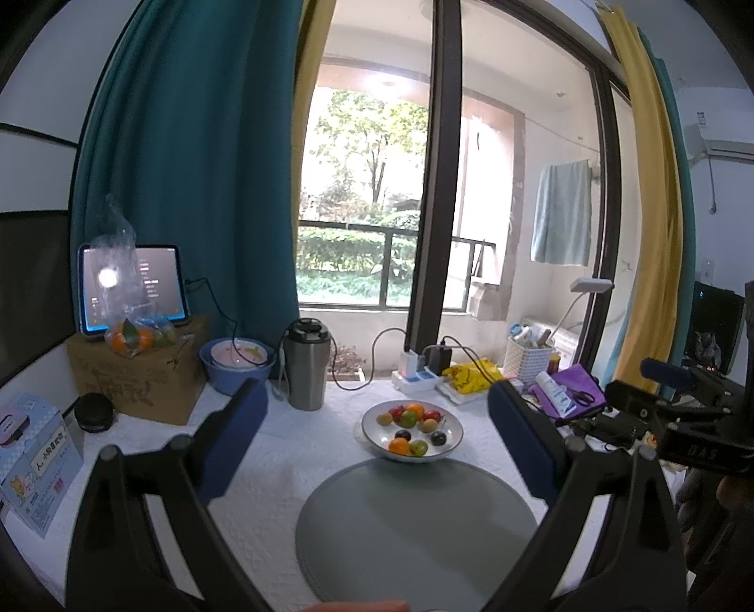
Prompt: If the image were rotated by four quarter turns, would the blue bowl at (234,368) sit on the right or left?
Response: left

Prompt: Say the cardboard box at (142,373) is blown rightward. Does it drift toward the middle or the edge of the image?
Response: the middle

